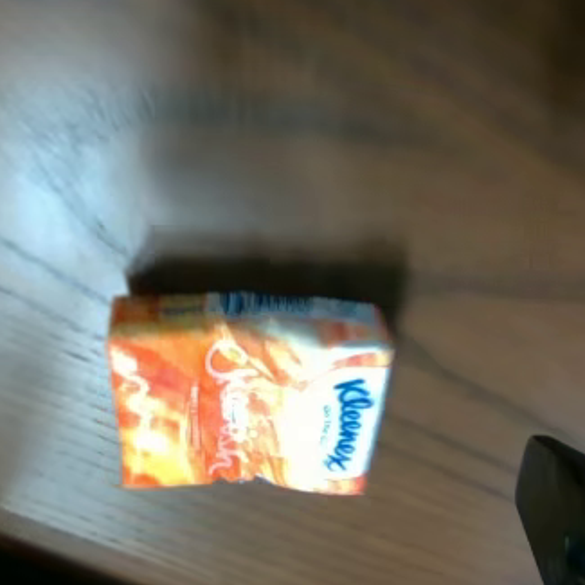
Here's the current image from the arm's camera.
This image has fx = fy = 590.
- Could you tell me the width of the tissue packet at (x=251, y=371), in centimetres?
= 7.2
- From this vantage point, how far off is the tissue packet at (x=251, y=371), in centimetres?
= 15.4
